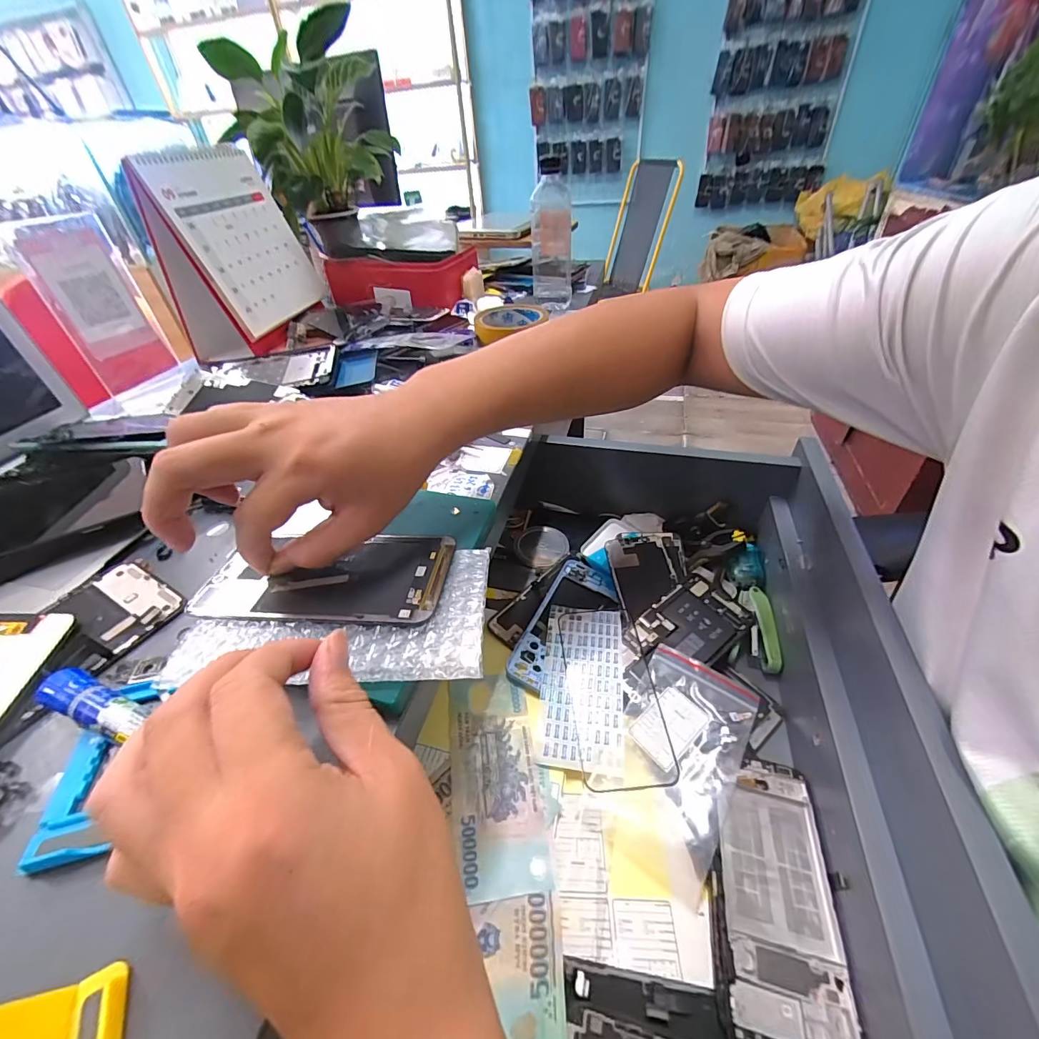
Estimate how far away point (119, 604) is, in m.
0.286
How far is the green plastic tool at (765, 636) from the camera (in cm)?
42.9
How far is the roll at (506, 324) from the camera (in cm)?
57.0
